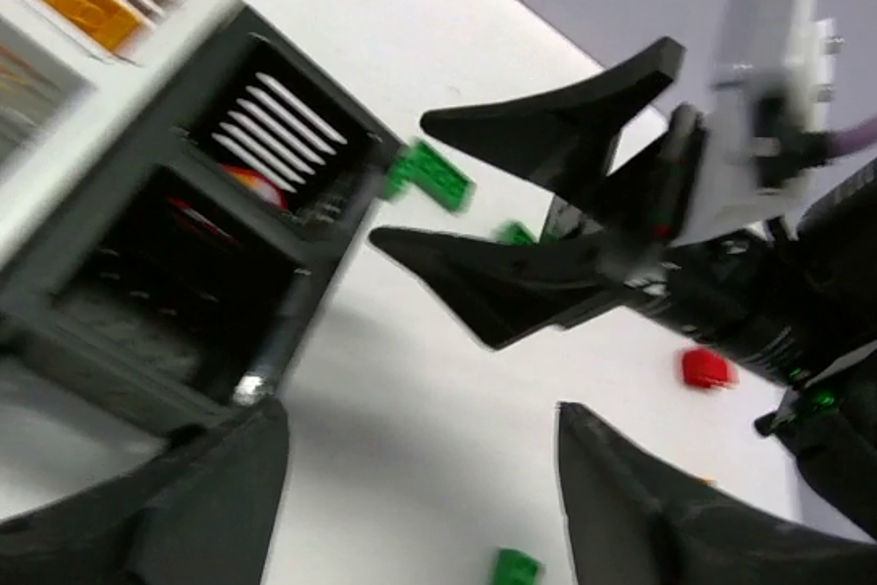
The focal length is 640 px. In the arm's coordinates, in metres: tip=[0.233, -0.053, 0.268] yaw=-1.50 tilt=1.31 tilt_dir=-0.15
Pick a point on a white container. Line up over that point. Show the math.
White container: at (37, 99)
Where the gripper would land: (128, 501)
Offset right in the picture ≈ -0.086 m
Offset up in the picture ≈ 0.153 m
Picture right, in the arm's axes = (cos(yaw), sin(yaw)) = (cos(-1.50), sin(-1.50)) = (0.071, -0.997)
Picture up, in the arm's axes = (-sin(yaw), cos(yaw)) = (0.997, 0.071)
Move = offset right × picture right + offset up × picture up = -0.086 × (0.071, -0.997) + 0.153 × (0.997, 0.071) = (0.146, 0.097) m
Target = tip + move = (0.233, -0.053) + (0.146, 0.097) = (0.379, 0.044) m
Distance to move = √(0.146² + 0.097²) = 0.175 m
Lined up already (within 0.02 m)? 0.175 ≥ 0.02, so no
